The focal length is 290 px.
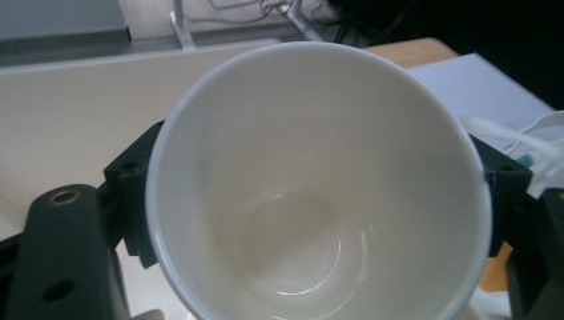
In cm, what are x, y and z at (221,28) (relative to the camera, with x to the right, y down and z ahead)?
(-35.5, -76.9, 168.5)

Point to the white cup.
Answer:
(318, 183)

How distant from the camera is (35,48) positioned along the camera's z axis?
4.275 feet

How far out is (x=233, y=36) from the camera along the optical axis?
5.447 feet

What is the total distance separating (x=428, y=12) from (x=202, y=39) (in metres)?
1.150

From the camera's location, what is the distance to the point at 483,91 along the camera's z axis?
501mm

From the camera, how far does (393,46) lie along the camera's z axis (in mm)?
596

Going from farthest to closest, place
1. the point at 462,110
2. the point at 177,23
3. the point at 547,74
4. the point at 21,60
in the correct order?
the point at 177,23
the point at 21,60
the point at 547,74
the point at 462,110

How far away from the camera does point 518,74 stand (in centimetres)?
101.6

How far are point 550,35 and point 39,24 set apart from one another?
6.452 feet

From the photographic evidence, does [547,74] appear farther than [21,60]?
No

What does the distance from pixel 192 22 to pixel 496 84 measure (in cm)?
160.9

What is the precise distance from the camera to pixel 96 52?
1.373m

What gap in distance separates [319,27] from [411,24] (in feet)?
2.145

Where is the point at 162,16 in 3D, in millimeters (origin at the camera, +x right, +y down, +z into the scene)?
(-689, -829, 1659)

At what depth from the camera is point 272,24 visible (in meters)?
1.819

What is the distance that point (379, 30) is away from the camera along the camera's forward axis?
1.733 metres

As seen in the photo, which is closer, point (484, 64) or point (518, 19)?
point (484, 64)
